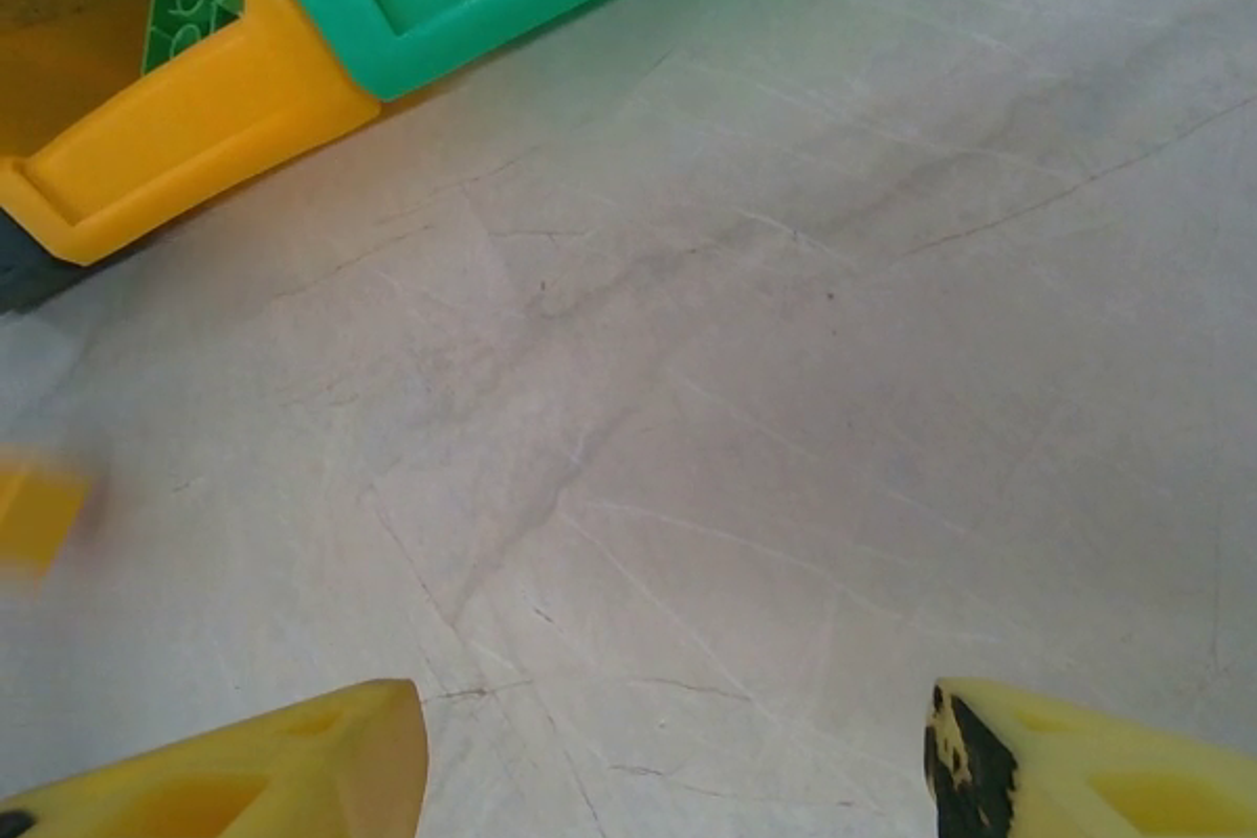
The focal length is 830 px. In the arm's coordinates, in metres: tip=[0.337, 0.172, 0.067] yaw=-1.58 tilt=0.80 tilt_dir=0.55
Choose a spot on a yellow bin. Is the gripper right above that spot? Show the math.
Yellow bin: at (109, 147)
Where the gripper would land: (827, 670)
Offset right in the image ≈ -0.160 m
Offset up in the image ≈ 0.122 m
Image right, in the arm's axes = (cos(yaw), sin(yaw)) = (cos(-1.58), sin(-1.58)) = (-0.009, -1.000)
Image up, in the arm's axes = (-sin(yaw), cos(yaw)) = (1.000, -0.009)
Move = offset right × image right + offset up × image up = -0.160 × (-0.009, -1.000) + 0.122 × (1.000, -0.009) = (0.123, 0.159) m
Goal = tip + move = (0.337, 0.172) + (0.123, 0.159) = (0.460, 0.331) m
Length of the move = √(0.123² + 0.159²) = 0.201 m
Lined up (within 0.02 m)? 0.201 ≥ 0.02, so no
